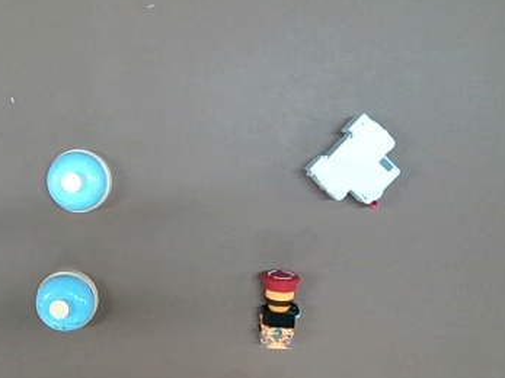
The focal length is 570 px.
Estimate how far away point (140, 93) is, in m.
0.56
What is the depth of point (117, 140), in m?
0.57
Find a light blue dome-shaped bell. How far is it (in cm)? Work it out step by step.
Position in the image: (80, 175)
Edge pixels: (47, 181), (111, 181)
Size in pixels = 111 - 47 = 64 px
True size: about 6.1 cm
Distance = focal length * true size / size in pixels = 570 * 6.1 / 64 = 54.3 cm
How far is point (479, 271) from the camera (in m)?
0.58
